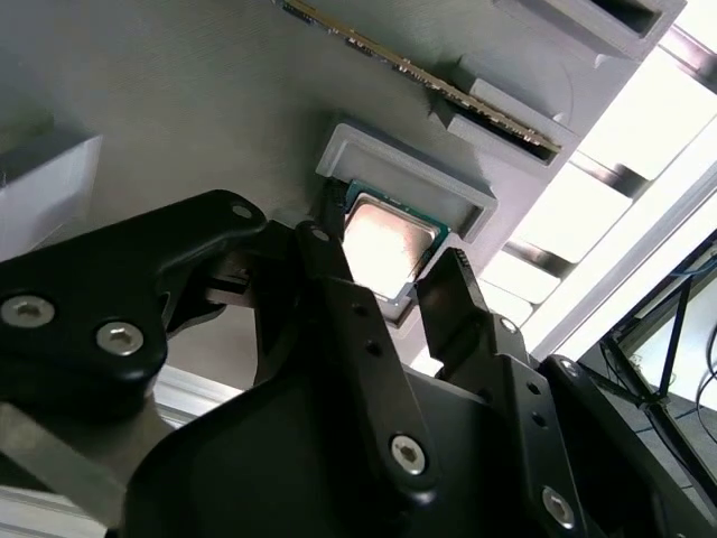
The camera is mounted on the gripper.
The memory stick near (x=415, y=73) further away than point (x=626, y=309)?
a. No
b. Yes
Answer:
a.
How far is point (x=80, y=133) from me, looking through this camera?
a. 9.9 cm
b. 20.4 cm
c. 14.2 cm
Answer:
c.
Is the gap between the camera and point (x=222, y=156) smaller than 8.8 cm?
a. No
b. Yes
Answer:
a.
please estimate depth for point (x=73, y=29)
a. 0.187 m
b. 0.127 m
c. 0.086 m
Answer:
b.
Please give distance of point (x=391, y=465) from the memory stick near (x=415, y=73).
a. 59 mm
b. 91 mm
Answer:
b.
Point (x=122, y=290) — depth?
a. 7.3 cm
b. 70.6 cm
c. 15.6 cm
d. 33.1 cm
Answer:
a.
